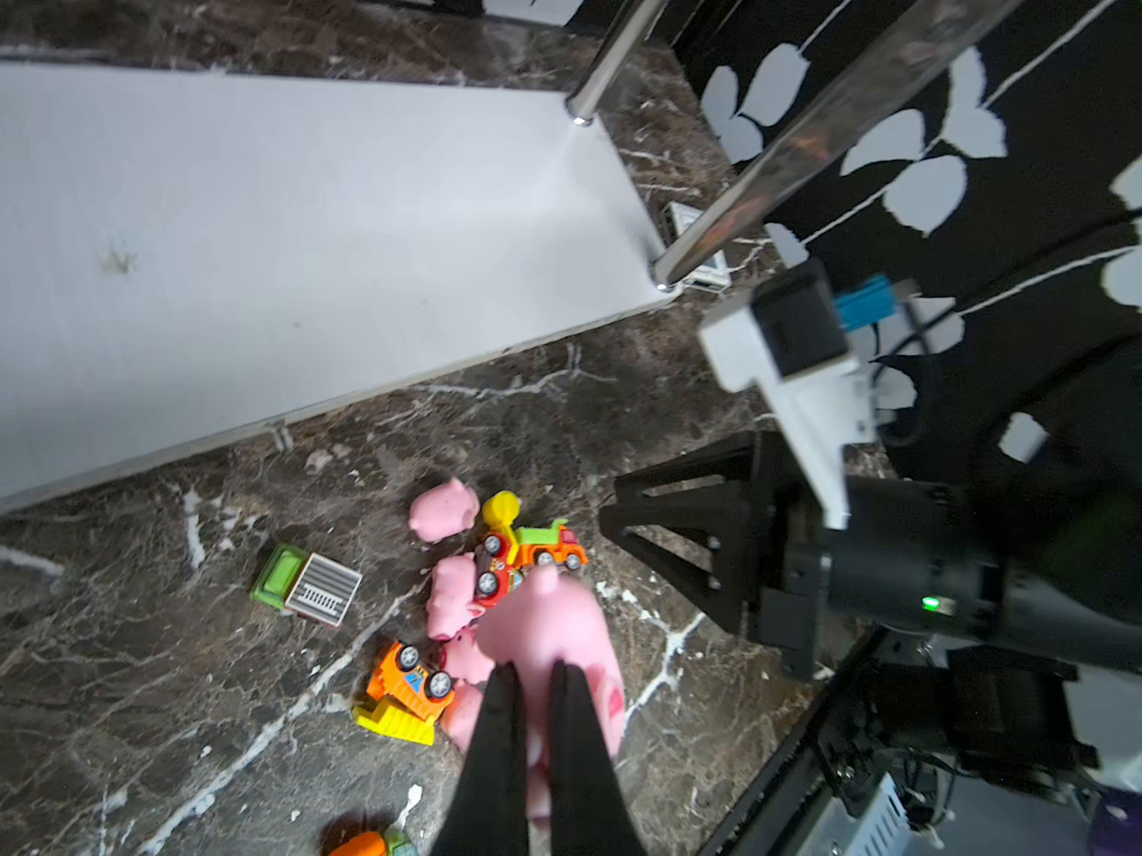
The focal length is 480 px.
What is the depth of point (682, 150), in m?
0.615
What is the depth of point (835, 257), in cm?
66.0
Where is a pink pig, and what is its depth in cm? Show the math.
Pixel: (443, 512)
Opposite edges: (412, 528), (476, 495)
Size in the image = √((476 − 412)² + (528 − 495)²) = 72 px
Real size ≈ 4.4 cm
Depth = focal length × real size / size in the image = 480 × 4.4 / 72 = 29.3 cm
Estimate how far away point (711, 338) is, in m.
0.192
